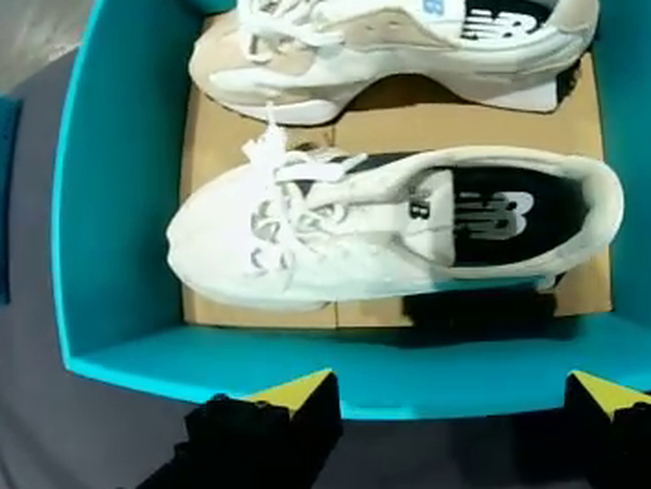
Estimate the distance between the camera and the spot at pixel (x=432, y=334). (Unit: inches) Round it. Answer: 10
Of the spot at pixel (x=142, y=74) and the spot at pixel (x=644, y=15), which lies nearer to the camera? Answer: spot at pixel (x=644, y=15)
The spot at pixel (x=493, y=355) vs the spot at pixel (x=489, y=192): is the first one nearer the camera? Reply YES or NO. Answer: YES
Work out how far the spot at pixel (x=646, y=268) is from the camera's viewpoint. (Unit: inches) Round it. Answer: 7
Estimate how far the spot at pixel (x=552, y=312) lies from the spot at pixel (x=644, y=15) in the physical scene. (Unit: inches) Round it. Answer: 9
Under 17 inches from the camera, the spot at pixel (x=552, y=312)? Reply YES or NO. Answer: YES
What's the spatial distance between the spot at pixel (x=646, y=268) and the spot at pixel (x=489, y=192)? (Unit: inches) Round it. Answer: 4
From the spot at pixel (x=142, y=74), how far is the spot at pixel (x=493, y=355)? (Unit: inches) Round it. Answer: 12
